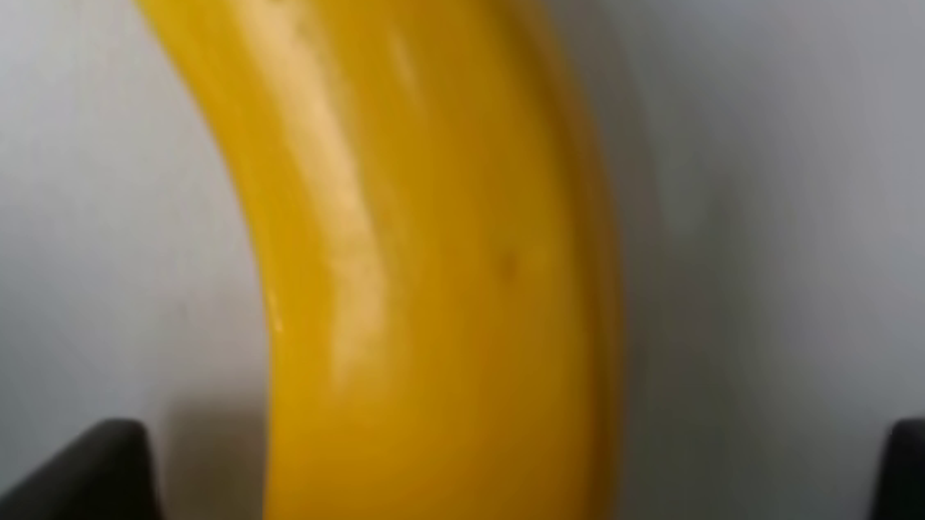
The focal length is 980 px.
I need to point straight at the banana seen at (361, 46). How much left/right, how much up/down? No need to be exact. Don't use digits.
left: one centimetre / up: five centimetres
